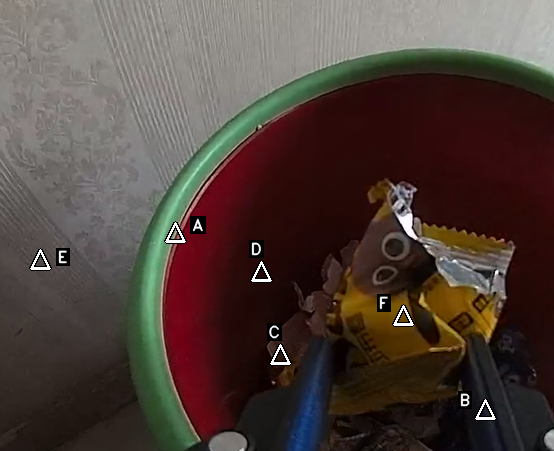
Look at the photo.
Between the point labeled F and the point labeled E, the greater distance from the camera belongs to the point labeled E.
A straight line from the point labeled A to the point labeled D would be 10.4 centimetres long.
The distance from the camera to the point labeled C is 35.2 centimetres.
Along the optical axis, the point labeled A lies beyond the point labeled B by 12.2 centimetres.
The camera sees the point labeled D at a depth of 30.0 centimetres.
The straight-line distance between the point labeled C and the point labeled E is 19.9 centimetres.
